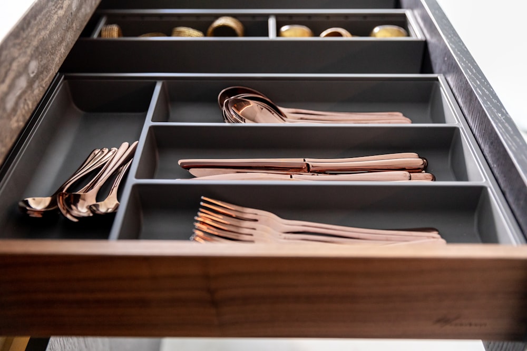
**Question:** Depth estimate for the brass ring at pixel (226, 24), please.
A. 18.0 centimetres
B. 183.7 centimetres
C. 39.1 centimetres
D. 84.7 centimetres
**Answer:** D

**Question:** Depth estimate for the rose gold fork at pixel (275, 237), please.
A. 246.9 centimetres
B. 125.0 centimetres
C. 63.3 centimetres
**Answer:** C

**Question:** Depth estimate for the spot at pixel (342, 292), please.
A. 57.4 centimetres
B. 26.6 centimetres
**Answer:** A

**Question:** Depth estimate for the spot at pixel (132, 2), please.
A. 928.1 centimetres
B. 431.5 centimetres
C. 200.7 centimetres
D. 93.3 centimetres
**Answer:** D

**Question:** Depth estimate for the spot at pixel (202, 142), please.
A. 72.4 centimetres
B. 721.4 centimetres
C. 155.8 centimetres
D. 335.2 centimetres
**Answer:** A

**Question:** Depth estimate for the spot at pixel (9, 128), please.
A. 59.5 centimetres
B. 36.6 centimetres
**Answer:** A

